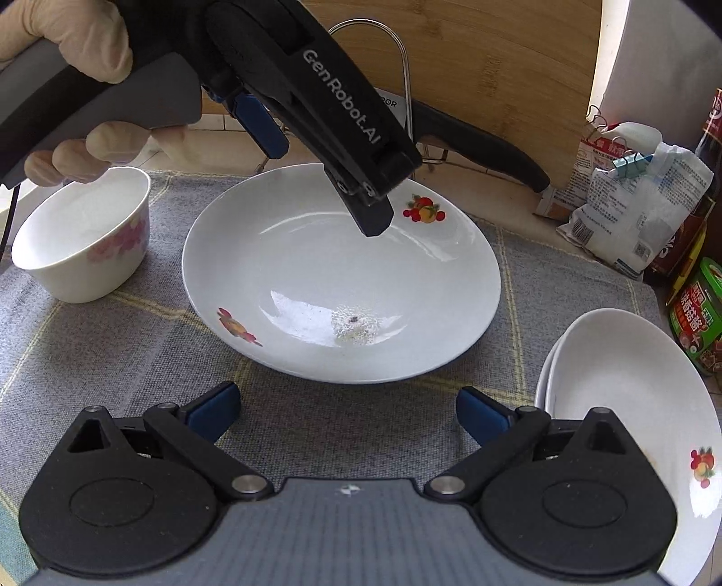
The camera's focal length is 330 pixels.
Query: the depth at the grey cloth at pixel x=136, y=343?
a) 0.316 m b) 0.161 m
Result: b) 0.161 m
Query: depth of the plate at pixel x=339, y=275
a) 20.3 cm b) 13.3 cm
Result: a) 20.3 cm
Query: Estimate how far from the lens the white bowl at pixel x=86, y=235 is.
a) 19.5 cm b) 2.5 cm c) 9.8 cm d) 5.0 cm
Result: a) 19.5 cm
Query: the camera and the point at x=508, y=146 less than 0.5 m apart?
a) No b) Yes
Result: b) Yes
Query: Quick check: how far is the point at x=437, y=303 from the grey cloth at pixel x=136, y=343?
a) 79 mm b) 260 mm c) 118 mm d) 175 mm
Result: d) 175 mm
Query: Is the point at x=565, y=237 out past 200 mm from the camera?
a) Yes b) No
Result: a) Yes
